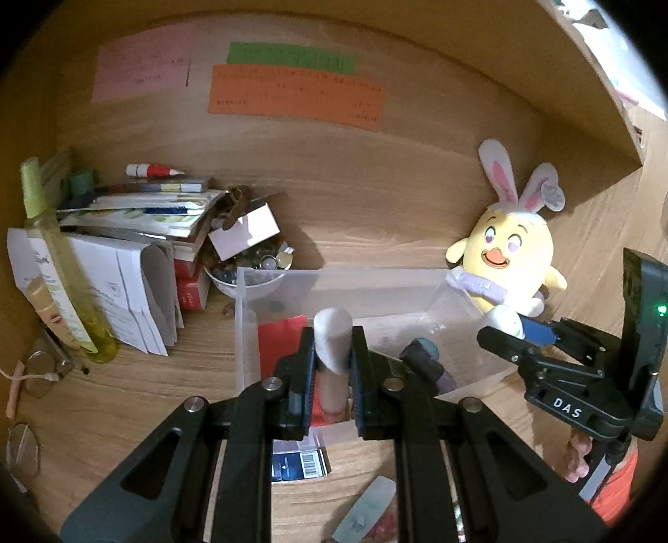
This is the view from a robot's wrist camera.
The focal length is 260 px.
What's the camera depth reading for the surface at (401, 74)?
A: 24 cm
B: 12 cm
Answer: A: 24 cm
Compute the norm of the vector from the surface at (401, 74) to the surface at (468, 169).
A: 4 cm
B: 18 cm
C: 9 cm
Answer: B: 18 cm
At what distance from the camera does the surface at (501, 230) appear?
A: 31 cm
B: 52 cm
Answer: A: 31 cm
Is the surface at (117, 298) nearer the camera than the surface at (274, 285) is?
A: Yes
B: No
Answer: A: Yes
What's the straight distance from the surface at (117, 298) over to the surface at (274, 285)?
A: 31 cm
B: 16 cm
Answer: B: 16 cm
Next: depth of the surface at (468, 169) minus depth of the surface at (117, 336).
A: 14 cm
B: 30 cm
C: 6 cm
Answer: A: 14 cm
